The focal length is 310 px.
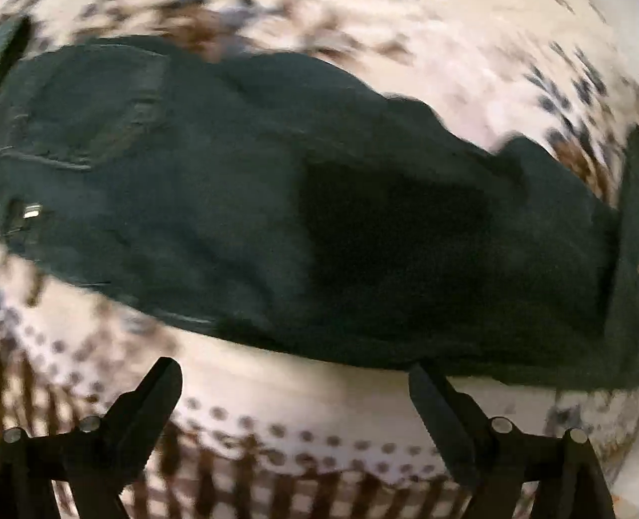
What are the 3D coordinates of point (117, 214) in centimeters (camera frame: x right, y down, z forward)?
(-11.3, -2.6, 14.3)

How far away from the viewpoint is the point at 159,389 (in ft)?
0.263

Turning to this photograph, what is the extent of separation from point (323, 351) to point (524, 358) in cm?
13.1

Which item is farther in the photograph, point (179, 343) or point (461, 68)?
point (461, 68)

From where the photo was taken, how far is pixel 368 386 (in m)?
0.146

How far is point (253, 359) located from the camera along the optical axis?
0.471 ft

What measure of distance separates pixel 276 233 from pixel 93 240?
0.107m

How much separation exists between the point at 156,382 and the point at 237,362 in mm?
65

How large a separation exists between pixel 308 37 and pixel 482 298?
0.776 feet

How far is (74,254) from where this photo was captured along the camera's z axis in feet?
0.452

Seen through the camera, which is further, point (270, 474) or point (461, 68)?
point (461, 68)

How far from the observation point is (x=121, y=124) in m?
0.147

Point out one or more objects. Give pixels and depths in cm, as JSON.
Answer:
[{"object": "floral cream bedspread", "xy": [417, 23], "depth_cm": 21.7}]

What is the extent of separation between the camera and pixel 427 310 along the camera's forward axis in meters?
0.152

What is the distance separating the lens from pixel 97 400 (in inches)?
5.36

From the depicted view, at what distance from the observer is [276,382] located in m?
0.143

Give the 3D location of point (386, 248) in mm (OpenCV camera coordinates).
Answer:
(34, -5, 153)
